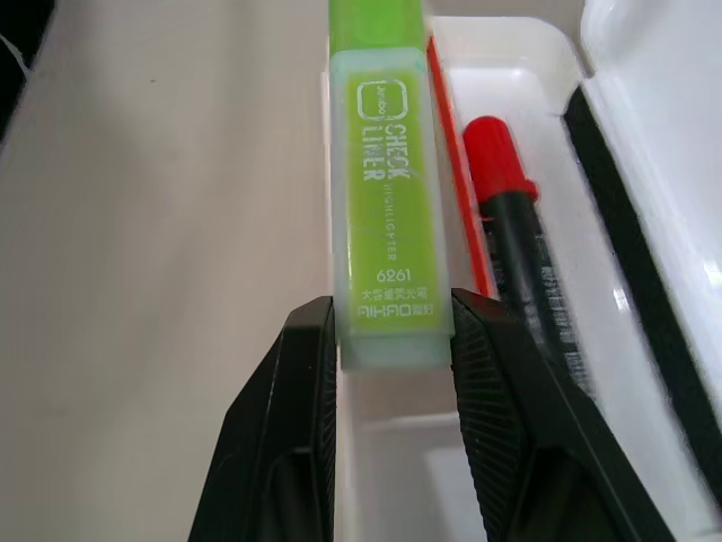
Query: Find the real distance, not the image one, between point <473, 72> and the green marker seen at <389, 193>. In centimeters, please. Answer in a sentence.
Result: The straight-line distance between point <473, 72> and the green marker seen at <389, 193> is 10.9 cm.
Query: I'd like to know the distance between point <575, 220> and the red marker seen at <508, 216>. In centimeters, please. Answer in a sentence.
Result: Measured point to point, point <575, 220> and the red marker seen at <508, 216> are 3.1 cm apart.
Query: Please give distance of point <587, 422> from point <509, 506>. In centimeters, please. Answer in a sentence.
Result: In the real scene, point <587, 422> and point <509, 506> are separated by 1.7 cm, point to point.
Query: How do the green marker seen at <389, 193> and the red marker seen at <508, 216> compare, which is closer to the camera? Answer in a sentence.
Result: Between the green marker seen at <389, 193> and the red marker seen at <508, 216>, the one closer to the camera is the green marker.
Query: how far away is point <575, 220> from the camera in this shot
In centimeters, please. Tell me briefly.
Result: Looking through the camera, point <575, 220> is about 15.0 cm away.
